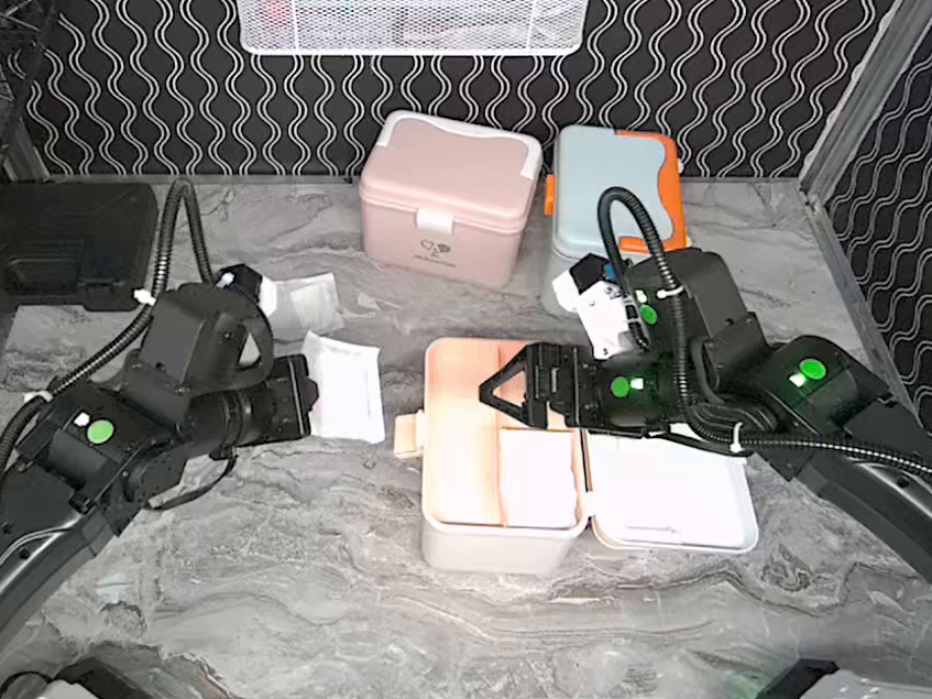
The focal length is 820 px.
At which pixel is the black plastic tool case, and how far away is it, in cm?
(88, 242), 109.2 cm
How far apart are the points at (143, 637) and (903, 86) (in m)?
1.138
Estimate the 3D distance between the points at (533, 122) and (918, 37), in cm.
49.1
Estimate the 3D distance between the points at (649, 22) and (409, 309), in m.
0.489
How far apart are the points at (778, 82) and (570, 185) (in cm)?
35.1
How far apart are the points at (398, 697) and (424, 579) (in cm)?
11.7
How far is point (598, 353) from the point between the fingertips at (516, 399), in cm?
10.4
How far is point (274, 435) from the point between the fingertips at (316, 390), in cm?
10.4
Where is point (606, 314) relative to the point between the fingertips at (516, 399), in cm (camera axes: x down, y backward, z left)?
-7.9, 5.8, -6.5
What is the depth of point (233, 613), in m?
0.851
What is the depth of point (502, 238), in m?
1.015
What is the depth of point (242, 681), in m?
0.805
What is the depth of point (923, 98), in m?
1.024
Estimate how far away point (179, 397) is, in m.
0.538
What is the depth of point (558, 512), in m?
0.795
